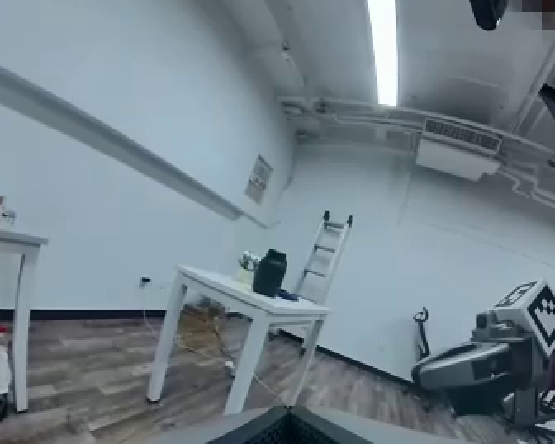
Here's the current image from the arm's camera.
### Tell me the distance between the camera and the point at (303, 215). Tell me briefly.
About 3.76 meters.

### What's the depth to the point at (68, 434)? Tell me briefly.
The camera is 0.59 meters from the point at (68, 434).

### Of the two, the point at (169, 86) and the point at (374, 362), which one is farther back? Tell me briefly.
It's the point at (374, 362).

